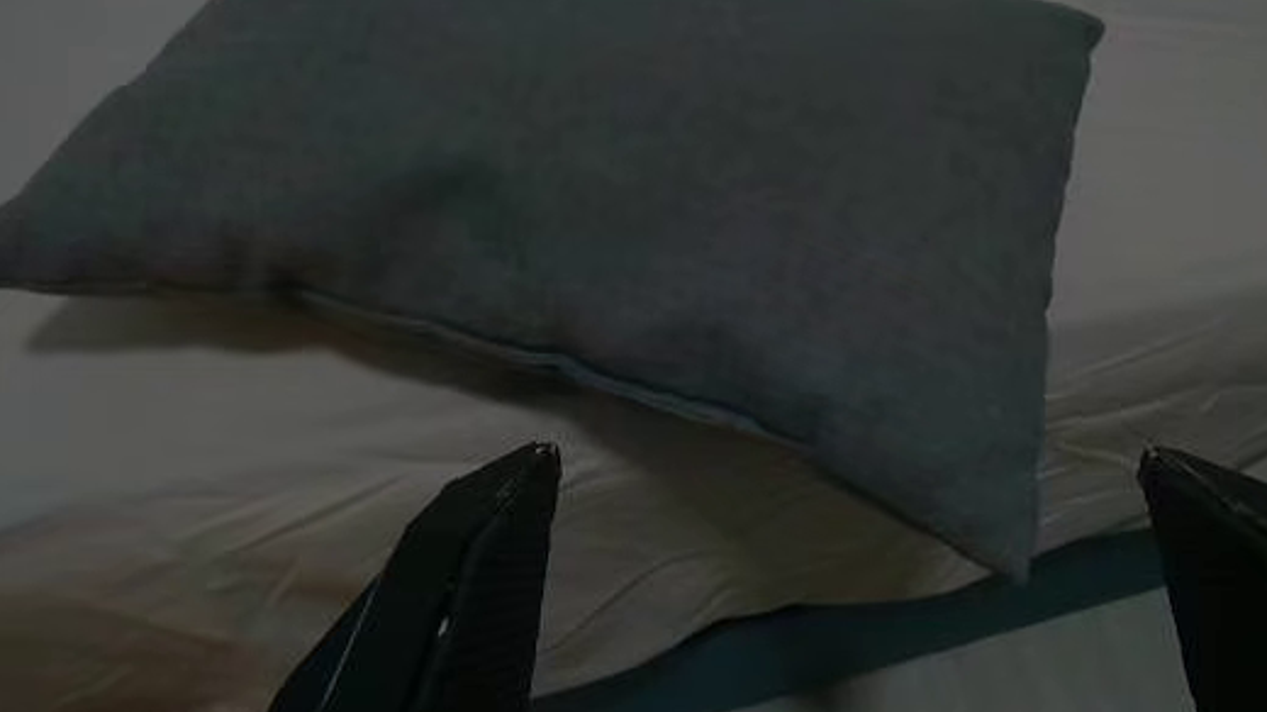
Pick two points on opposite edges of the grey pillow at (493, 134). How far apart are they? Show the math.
Real span ≈ 36.6 cm
Edge pixels: (169, 43), (1048, 292)
Span in pixels = √((1048 − 169)² + (292 − 43)²) = 914 px
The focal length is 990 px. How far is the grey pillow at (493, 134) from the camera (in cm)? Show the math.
Distance = focal length × real span / span in pixels = 990 × 36.6 / 914 = 39.6 cm
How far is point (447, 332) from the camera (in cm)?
37.0
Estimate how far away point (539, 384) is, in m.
0.414
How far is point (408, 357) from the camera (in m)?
0.419
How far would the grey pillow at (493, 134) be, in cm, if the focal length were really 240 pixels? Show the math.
Distance = focal length × real span / span in pixels = 240 × 36.6 / 914 = 9.6 cm
